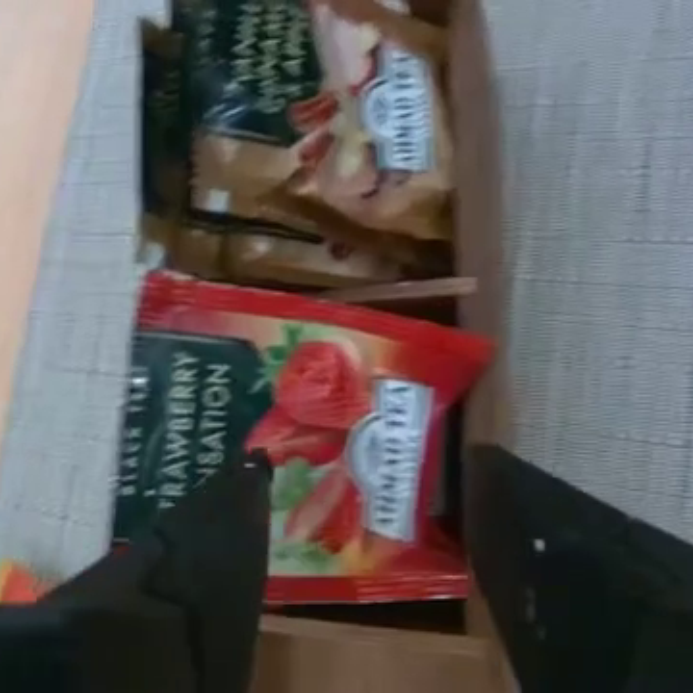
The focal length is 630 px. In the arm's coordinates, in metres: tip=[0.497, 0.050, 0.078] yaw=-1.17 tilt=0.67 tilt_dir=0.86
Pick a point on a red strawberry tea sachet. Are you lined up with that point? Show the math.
Red strawberry tea sachet: pixel (320, 453)
Spot straight below the gripper: (384, 467)
Offset right in the picture ≈ -0.012 m
Offset up in the picture ≈ 0.003 m
Picture right, in the arm's axes = (cos(yaw), sin(yaw)) = (cos(-1.17), sin(-1.17)) = (0.390, -0.921)
Picture up, in the arm's axes = (-sin(yaw), cos(yaw)) = (0.921, 0.390)
Move = offset right · picture right + offset up · picture up = -0.012 · (0.390, -0.921) + 0.003 · (0.921, 0.390) = (-0.002, 0.012) m
Target = tip + move = (0.497, 0.050) + (-0.002, 0.012) = (0.495, 0.062) m
Length of the move = √((-0.002)² + 0.012²) = 0.012 m
Lined up (within 0.02 m)? 0.012 < 0.02, so yes
